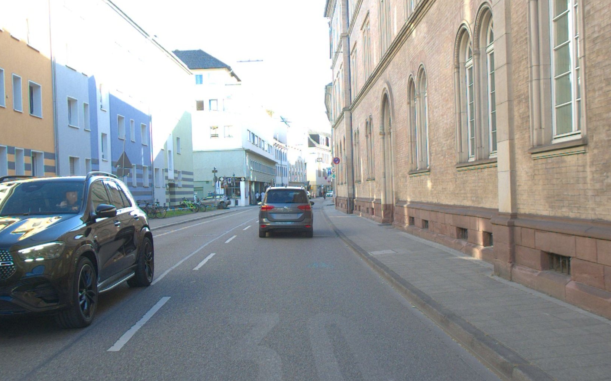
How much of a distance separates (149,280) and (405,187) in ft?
37.9

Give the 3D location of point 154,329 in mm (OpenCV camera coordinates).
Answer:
(-1671, 1465, 6633)

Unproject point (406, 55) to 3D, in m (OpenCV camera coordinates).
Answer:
(3.14, -4.04, 18.73)

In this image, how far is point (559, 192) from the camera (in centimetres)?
755

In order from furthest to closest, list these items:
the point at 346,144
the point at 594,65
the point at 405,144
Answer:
1. the point at 346,144
2. the point at 405,144
3. the point at 594,65

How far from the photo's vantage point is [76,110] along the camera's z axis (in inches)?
1187

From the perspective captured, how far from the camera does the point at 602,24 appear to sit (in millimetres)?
6378

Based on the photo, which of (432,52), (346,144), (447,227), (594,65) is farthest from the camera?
(346,144)

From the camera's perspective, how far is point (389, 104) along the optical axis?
915 inches

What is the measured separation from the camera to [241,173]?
69859mm

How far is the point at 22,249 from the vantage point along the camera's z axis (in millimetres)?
6133

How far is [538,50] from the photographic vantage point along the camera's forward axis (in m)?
8.06

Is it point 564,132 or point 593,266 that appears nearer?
point 593,266

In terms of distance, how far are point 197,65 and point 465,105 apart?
6049cm

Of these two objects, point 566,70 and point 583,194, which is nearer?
point 583,194

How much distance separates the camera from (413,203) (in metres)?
18.1

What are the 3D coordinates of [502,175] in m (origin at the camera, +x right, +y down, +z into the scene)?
(3.03, -0.22, 9.21)

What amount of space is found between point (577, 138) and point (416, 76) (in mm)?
10077

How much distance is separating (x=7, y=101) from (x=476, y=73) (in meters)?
18.5

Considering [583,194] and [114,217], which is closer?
[583,194]

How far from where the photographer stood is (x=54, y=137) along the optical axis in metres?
27.4

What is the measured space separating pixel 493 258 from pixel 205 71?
62861 millimetres

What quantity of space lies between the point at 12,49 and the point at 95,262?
1946cm
